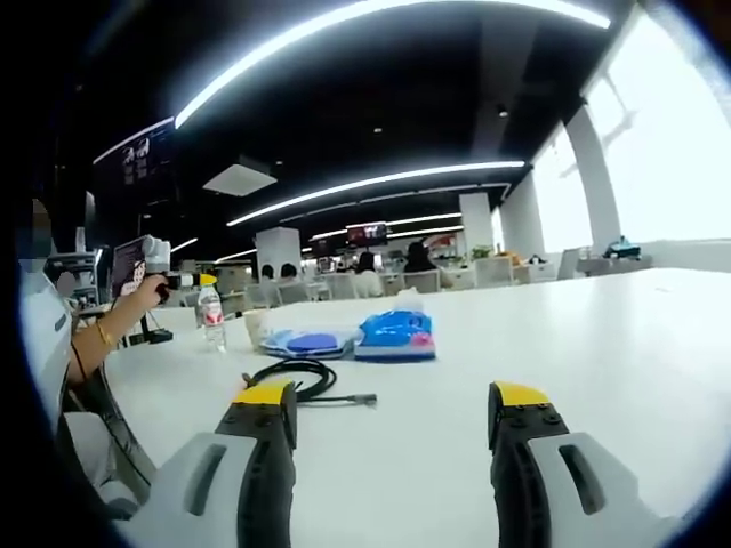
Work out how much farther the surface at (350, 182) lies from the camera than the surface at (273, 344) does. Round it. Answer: The surface at (350, 182) sits 3.9 m further back.
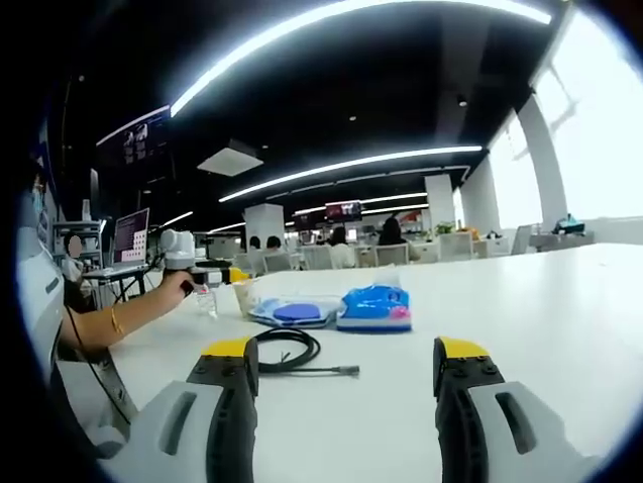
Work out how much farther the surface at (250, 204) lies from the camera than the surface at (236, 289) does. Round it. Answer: The surface at (250, 204) sits 5.1 m further back.
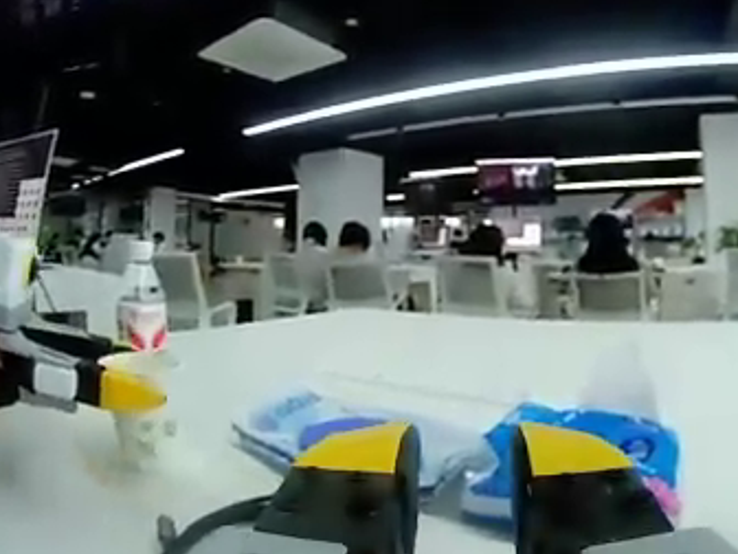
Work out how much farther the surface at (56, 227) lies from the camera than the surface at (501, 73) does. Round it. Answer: The surface at (56, 227) sits 1.3 m further back.
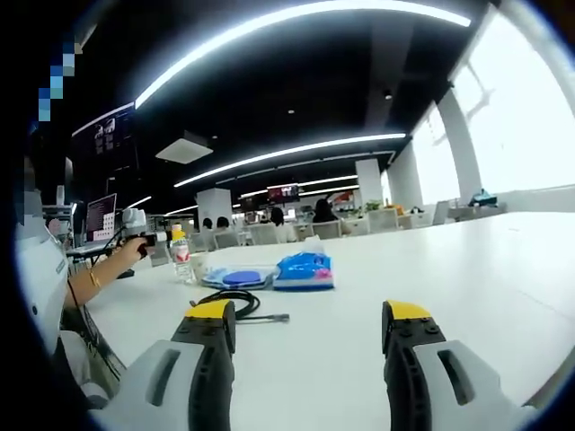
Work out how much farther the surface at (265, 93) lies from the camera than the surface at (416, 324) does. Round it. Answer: The surface at (265, 93) sits 2.3 m further back.
